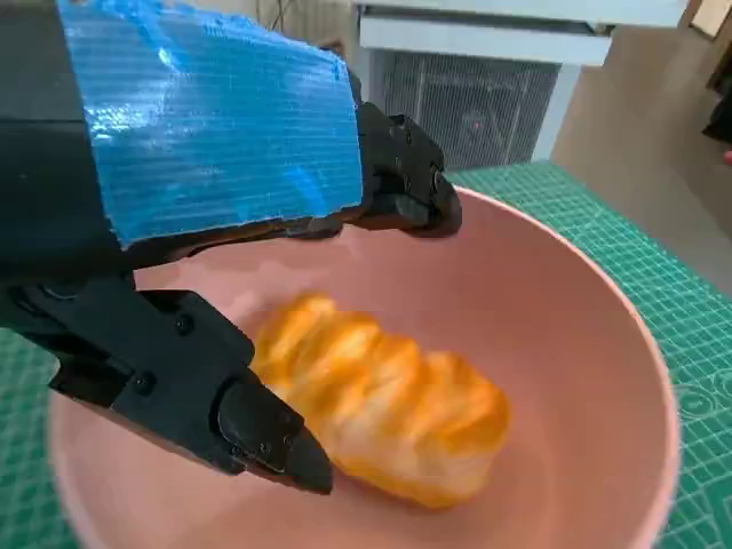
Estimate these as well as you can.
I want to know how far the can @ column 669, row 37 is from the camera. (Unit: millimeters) can not visible
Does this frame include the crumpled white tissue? no
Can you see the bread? yes
